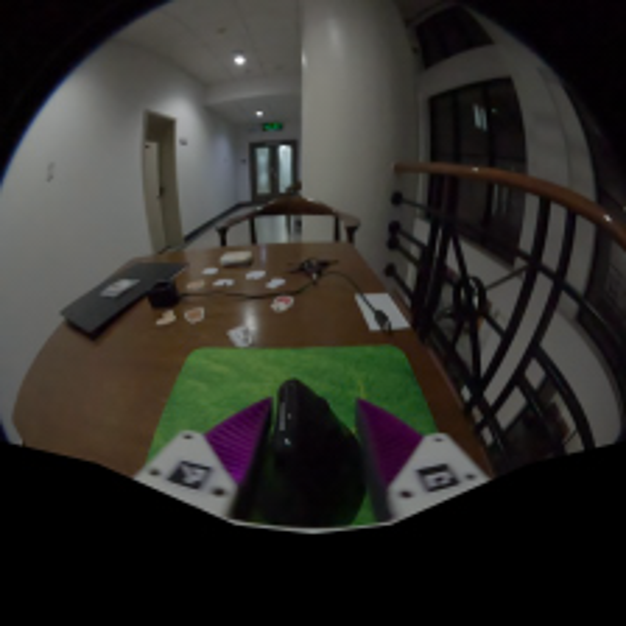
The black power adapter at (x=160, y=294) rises 3.2 cm from the table.
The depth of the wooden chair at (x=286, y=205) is 118.9 cm.
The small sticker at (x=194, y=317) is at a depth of 34.3 cm.
